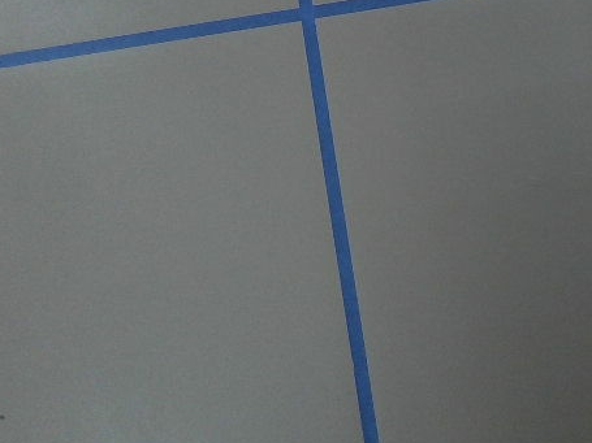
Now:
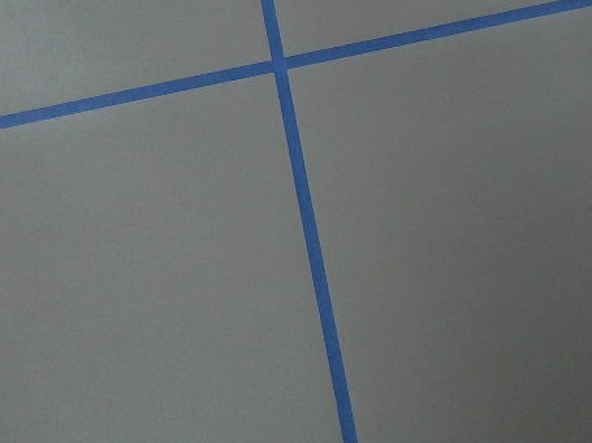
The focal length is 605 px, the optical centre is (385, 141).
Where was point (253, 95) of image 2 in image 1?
[278, 44]
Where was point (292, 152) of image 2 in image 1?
[316, 105]
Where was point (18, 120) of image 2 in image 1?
[32, 57]
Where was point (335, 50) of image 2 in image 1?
[366, 0]
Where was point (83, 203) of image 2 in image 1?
[98, 147]
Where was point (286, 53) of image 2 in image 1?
[315, 2]
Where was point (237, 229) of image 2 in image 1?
[257, 182]
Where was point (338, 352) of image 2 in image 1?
[356, 313]
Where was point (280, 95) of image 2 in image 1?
[306, 45]
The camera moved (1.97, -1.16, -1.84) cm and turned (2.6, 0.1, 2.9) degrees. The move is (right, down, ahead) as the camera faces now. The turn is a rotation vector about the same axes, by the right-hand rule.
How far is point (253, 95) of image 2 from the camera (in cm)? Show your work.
In image 1: (278, 44)
Lens distortion: small
Corrected for the turn = (278, 44) rotated by (-2.6, -0.1, -2.9) degrees = (274, 77)
Shift in x = 274 − 253 = 21 px
Pixels from centre = 274 − 385 = -111 px
Depth = (focal length × move right − pixels from centre × move ahead) ÷ shift = (605 × 1.97 − (-111) × (-1.84)) ÷ 21 = (1191.85 − 204.24) ÷ 21 = 987.61 ÷ 21 = 47.0 cm
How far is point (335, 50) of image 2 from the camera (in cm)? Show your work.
In image 1: (366, 0)
Lens distortion: small
Corrected for the turn = (366, 0) rotated by (-2.6, -0.1, -2.9) degrees = (359, 30)
Shift in x = 359 − 335 = 24 px
Pixels from centre = 359 − 385 = -26 px
Depth = (focal length × move right − pixels from centre × move ahead) ÷ shift = (605 × 1.97 − (-26) × (-1.84)) ÷ 24 = (1191.85 − 47.84) ÷ 24 = 1144.01 ÷ 24 = 47.7 cm
